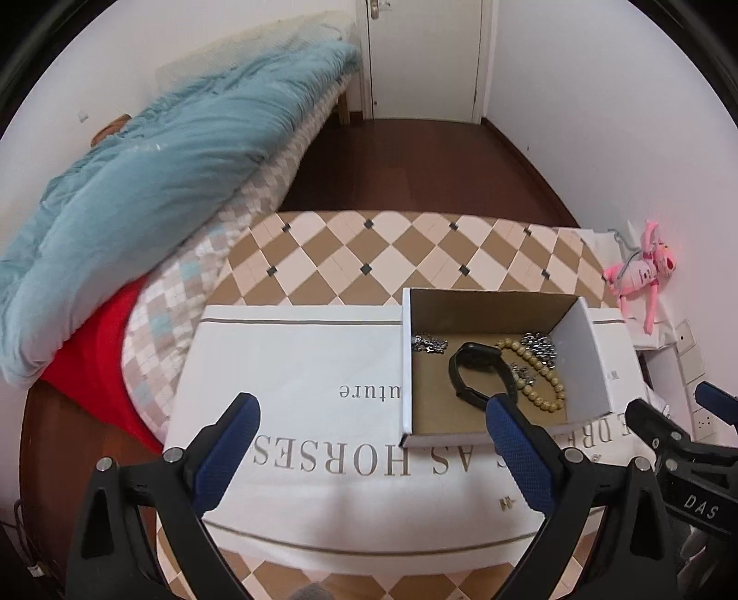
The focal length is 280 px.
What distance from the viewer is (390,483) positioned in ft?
0.68

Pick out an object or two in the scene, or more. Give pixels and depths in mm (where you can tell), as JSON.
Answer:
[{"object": "gold clip", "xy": [506, 504], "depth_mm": 187}, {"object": "open cardboard box", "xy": [588, 355], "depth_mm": 203}, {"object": "wooden bead bracelet", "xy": [535, 379]}, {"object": "white printed cloth", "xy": [300, 369], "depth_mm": 271}, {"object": "black band", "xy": [479, 373]}, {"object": "silver chain", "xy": [539, 344]}]

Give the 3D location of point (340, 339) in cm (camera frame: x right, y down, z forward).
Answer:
(-3.2, 2.7, 28.8)

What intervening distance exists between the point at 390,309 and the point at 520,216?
1.12m

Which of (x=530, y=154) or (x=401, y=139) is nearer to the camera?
(x=530, y=154)

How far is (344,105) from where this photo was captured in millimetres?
1632

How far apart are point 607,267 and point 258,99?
3.407 feet

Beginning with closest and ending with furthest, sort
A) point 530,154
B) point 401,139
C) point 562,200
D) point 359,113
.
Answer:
point 562,200
point 530,154
point 401,139
point 359,113

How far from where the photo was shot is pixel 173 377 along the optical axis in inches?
10.51

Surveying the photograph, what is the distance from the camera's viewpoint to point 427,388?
25.3cm

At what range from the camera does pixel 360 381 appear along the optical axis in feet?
0.86

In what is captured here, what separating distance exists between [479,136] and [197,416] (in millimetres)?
2154

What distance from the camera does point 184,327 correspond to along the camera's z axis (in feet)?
0.98

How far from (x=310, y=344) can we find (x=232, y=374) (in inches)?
3.61

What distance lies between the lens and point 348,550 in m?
0.17

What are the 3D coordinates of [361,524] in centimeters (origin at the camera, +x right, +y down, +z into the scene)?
(-0.8, 17.5, 18.8)

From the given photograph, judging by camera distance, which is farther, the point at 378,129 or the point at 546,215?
the point at 378,129

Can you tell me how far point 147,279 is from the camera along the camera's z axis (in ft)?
0.97
